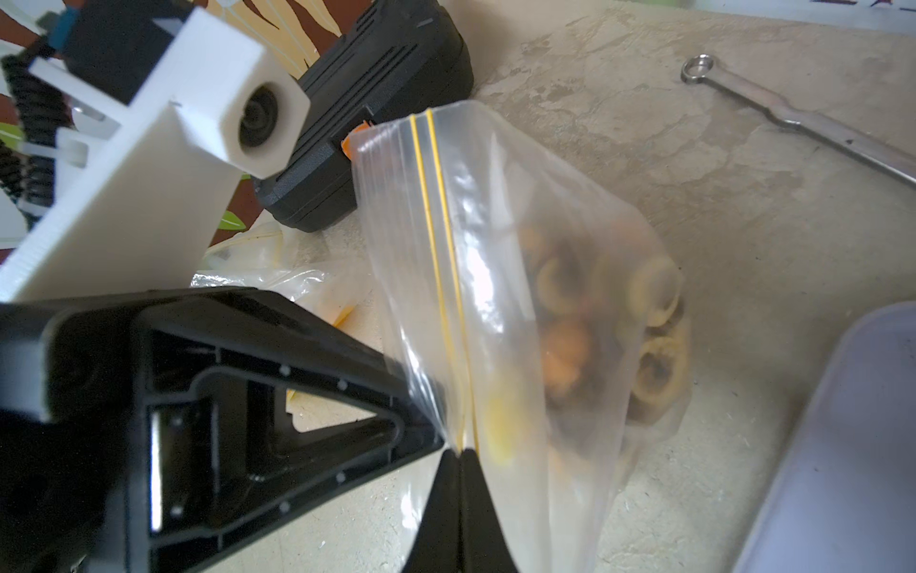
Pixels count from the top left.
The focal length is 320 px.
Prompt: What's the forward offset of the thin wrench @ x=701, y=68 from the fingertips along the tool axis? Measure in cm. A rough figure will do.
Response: 21

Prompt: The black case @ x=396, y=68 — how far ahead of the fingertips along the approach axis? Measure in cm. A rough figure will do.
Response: 26

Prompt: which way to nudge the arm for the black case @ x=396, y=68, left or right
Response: left

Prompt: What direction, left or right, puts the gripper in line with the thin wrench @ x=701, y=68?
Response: right

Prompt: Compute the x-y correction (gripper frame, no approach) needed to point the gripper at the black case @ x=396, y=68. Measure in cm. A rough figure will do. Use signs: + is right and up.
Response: -5, 12

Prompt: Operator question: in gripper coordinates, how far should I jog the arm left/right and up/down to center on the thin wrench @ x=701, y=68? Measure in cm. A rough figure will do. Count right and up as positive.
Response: 17, 11

